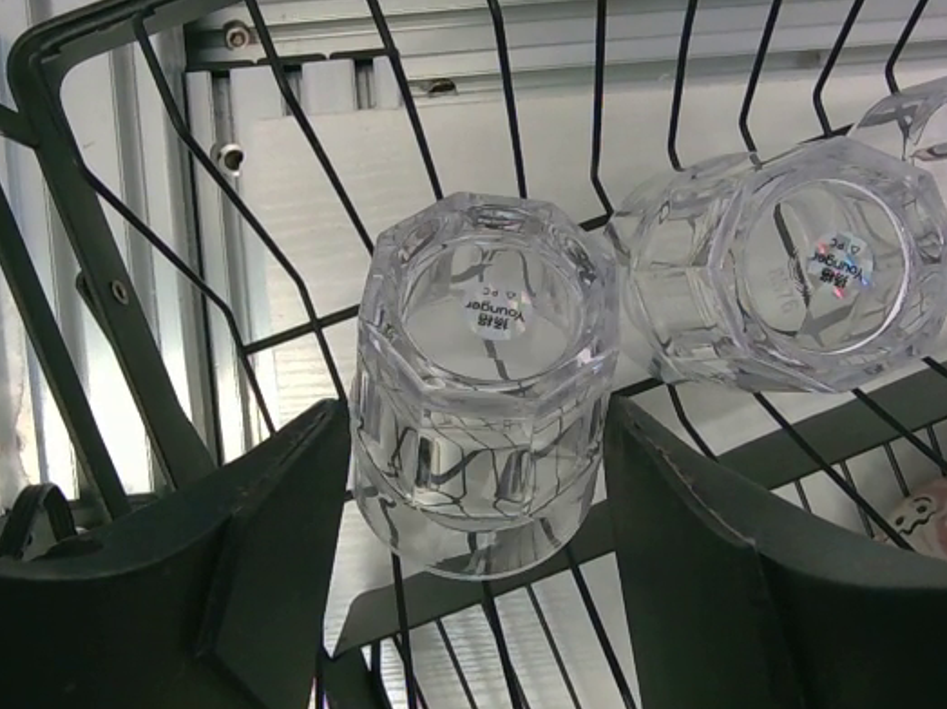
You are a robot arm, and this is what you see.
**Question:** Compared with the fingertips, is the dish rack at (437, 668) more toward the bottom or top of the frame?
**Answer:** Bottom.

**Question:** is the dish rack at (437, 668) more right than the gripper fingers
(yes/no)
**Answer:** No.

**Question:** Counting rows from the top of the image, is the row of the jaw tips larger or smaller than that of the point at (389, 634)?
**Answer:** Smaller.

